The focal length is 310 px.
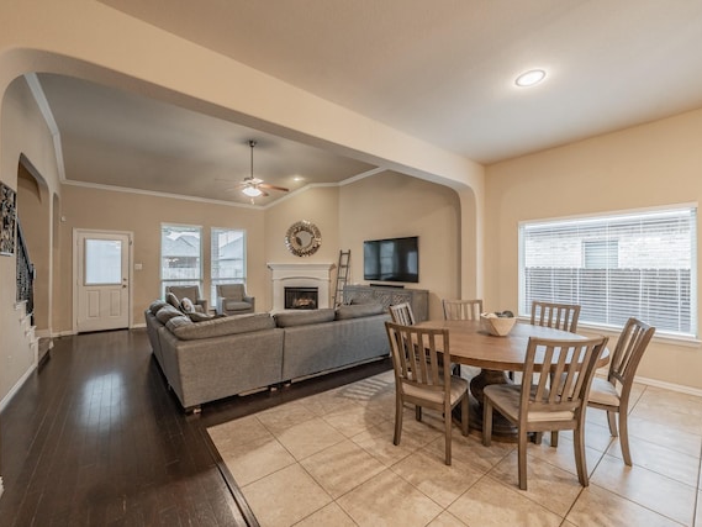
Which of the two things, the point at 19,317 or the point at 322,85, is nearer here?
the point at 322,85

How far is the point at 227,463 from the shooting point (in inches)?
82.5

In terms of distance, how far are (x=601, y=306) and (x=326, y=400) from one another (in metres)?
3.42

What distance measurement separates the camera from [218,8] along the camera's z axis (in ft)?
6.07

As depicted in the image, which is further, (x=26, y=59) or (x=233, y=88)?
(x=233, y=88)

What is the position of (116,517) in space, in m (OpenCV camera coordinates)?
(-1.23, 1.34, 1.64)

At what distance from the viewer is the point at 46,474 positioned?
1.97 m

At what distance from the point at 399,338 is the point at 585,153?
3438 millimetres

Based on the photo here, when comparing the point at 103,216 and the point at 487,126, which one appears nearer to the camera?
the point at 487,126

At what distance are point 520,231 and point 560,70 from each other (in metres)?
2.31

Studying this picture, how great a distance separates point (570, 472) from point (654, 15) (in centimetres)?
287

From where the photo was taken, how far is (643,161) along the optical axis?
3.31 m

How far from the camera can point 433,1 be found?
181 centimetres

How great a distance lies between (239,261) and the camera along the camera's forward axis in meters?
8.30

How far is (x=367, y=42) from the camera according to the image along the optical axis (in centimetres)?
214

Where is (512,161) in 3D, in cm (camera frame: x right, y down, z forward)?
(230, -145, 438)

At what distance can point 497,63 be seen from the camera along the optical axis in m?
2.35

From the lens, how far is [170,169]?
18.1 feet

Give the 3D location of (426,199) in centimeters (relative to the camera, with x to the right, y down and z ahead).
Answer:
(133, -112, 543)

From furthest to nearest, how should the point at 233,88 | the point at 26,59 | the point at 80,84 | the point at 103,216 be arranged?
the point at 103,216 → the point at 80,84 → the point at 233,88 → the point at 26,59

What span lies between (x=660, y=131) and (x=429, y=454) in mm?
3957

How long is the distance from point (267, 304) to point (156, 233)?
3.11 meters

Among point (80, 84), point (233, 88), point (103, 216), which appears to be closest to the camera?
point (233, 88)
